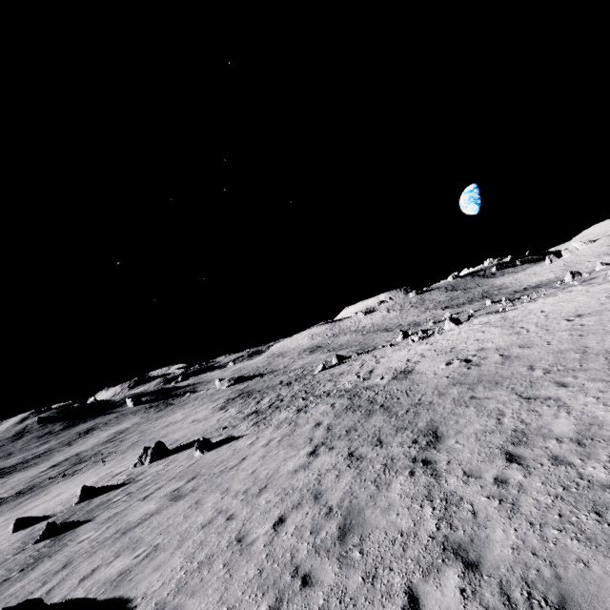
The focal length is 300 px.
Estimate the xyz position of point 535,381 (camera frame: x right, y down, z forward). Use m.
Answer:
(7.79, 2.60, 10.32)

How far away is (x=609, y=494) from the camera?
5.11m

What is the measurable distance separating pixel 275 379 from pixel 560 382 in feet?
146

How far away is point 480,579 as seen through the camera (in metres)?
4.47

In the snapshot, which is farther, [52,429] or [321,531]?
[52,429]

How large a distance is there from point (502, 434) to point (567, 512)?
10.2 feet

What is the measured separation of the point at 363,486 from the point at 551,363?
8.57 m

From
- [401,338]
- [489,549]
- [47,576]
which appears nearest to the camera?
[489,549]

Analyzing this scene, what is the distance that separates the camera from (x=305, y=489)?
8930 mm

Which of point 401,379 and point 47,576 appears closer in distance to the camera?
point 47,576

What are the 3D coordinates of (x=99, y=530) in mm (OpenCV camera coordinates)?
(-7929, 8701, 11773)

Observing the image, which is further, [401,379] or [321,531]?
[401,379]

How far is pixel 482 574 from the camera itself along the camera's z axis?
454 centimetres

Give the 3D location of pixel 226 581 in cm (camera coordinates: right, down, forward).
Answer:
(-162, 572, 630)

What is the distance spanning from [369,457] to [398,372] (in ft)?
36.7

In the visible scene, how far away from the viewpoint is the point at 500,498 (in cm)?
589

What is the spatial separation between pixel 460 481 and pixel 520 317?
1734 cm

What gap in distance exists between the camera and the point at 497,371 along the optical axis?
1273cm

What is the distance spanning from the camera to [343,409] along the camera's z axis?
16109 millimetres

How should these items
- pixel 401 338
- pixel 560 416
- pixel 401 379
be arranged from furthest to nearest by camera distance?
pixel 401 338 → pixel 401 379 → pixel 560 416

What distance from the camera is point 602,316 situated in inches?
531

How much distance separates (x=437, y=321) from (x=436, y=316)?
10.6m

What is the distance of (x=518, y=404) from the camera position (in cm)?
928
